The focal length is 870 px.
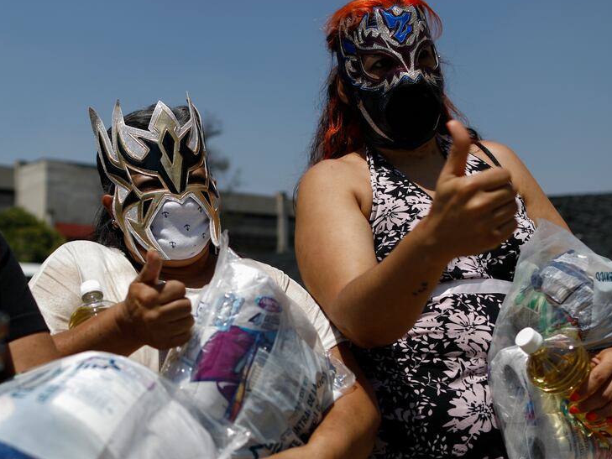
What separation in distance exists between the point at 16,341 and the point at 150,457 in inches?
20.3

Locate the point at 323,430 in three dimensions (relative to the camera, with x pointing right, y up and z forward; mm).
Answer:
(39, -448, 1927)

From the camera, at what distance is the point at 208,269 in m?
2.38

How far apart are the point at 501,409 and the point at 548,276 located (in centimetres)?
35

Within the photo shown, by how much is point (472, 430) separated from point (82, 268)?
107 centimetres

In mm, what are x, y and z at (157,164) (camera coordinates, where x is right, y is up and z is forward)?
(-405, 179, 2351)

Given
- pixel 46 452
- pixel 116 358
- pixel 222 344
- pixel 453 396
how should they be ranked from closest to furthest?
pixel 46 452, pixel 116 358, pixel 222 344, pixel 453 396

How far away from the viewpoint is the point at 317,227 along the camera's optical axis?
88.4 inches

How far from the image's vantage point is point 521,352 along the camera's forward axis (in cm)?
210

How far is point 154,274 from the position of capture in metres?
1.87

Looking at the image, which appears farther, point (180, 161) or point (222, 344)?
point (180, 161)

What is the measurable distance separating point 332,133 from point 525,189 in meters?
0.56

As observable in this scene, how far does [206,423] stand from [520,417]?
839 millimetres

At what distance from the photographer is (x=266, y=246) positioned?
142 ft

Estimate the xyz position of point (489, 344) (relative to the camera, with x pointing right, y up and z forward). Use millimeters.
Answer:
(453, -287, 2208)

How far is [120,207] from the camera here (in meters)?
2.35

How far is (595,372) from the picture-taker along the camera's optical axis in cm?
214

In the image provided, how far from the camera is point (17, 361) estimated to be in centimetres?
170

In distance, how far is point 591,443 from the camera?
2.18 metres

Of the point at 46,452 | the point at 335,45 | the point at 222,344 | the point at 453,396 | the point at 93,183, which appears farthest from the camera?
the point at 93,183

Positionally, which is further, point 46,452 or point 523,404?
point 523,404

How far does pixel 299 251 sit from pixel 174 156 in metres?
0.44

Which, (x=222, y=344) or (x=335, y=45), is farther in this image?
(x=335, y=45)
